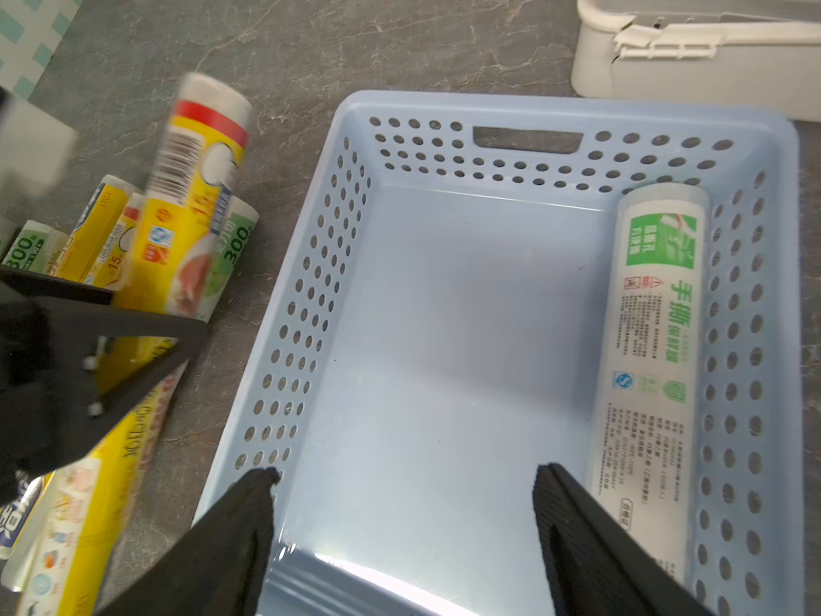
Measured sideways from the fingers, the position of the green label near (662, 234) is 0.15 m to the right.
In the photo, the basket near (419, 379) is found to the right of the gripper.
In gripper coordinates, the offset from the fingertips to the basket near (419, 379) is 0.01 m to the right, 0.08 m down and 0.14 m forward.
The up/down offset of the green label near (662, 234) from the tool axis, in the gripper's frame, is 0.03 m up.
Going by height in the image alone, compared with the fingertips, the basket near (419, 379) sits higher.
